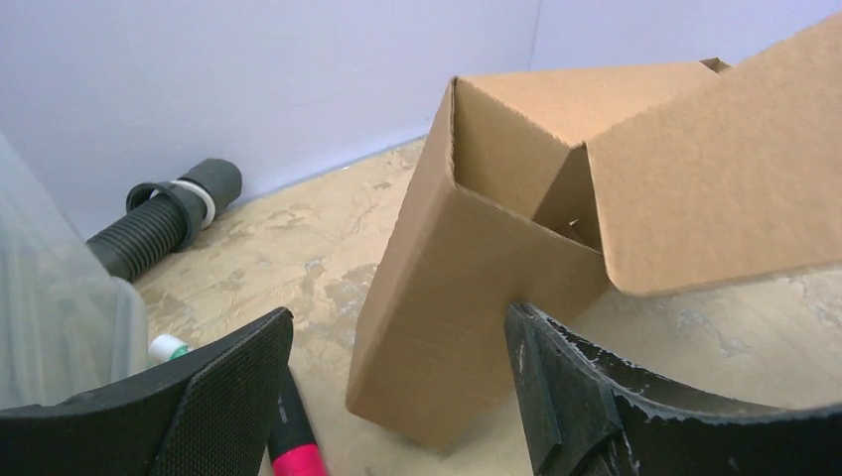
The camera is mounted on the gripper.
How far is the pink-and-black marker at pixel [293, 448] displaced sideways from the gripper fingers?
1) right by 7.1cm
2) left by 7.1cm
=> 2) left by 7.1cm
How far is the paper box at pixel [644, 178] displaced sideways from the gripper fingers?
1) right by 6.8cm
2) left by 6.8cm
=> 1) right by 6.8cm
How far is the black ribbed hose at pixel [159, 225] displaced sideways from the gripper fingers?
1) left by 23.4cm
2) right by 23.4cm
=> 1) left by 23.4cm
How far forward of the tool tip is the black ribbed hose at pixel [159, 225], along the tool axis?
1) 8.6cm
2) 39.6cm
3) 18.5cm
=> 3) 18.5cm
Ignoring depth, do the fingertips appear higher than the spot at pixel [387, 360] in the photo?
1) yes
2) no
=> 1) yes
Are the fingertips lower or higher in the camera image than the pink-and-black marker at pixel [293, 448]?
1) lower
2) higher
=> 2) higher
